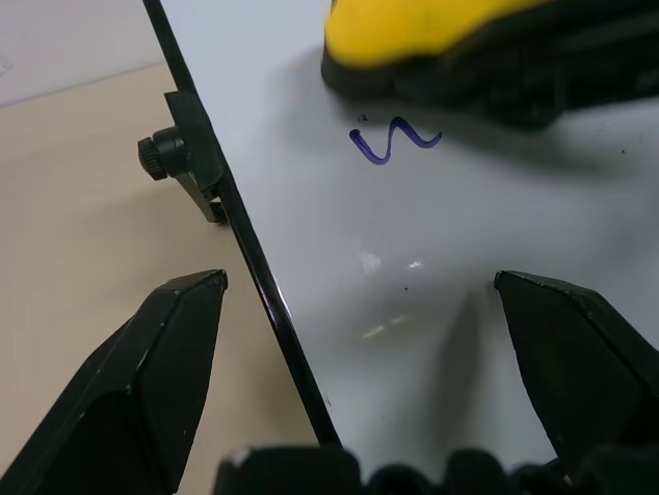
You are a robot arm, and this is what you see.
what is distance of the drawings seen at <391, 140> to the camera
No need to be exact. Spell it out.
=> One hundred twenty-three millimetres
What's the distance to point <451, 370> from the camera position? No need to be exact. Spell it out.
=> One hundred six millimetres
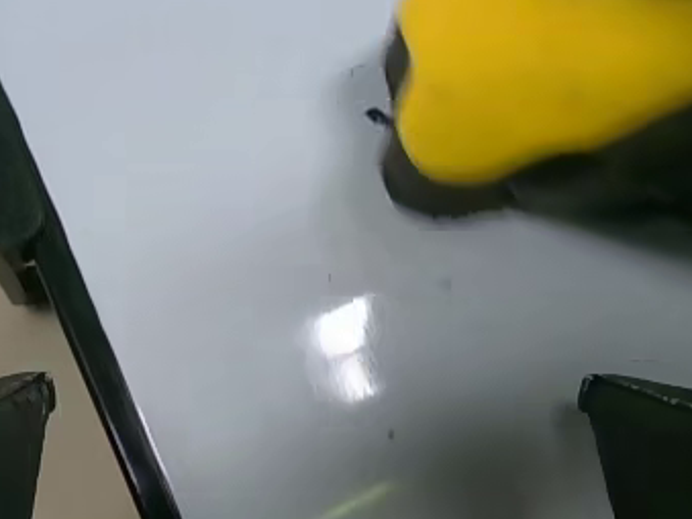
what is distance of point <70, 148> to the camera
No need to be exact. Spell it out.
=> One hundred twenty-one millimetres
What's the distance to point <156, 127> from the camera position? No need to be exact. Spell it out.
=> One hundred twenty-five millimetres
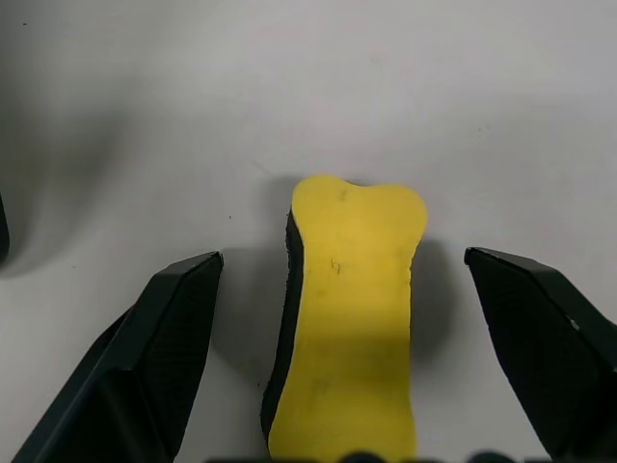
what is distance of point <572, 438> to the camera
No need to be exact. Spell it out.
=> Sixty-five millimetres
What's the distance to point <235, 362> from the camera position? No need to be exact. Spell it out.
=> One hundred three millimetres
